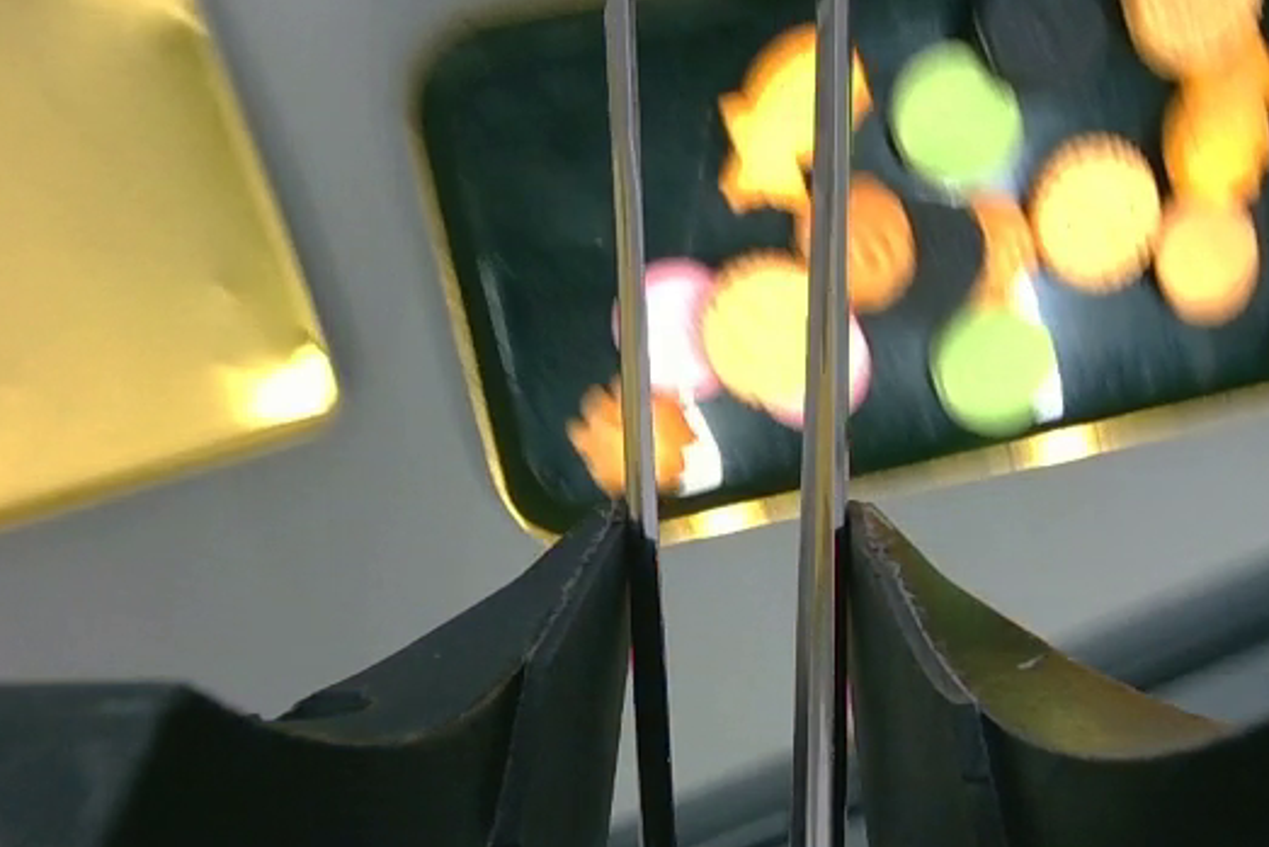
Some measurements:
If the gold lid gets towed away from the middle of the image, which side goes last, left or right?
right
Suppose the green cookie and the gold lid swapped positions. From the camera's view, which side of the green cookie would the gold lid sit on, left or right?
right
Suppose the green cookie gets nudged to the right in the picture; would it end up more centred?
no
